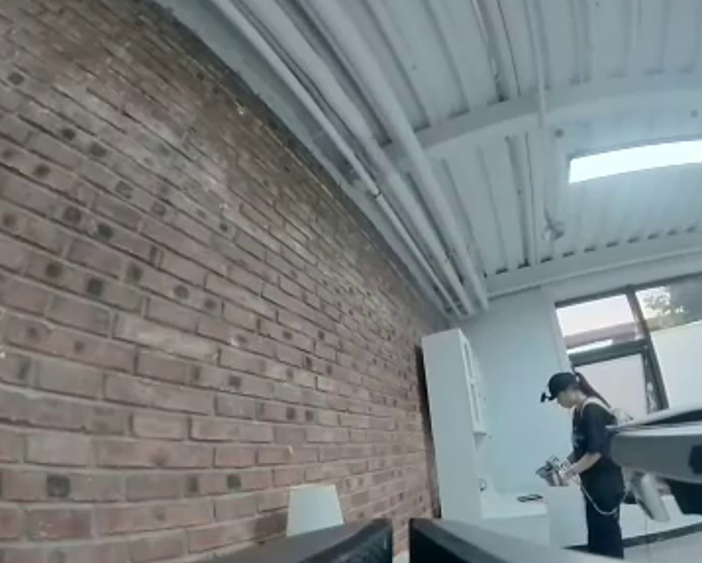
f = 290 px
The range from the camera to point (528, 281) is 2786 mm.
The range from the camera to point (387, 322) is 1608 mm.
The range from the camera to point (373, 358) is 1336 mm.
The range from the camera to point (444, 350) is 1734 mm.
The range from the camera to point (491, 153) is 1875 mm.
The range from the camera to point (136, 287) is 574 mm.
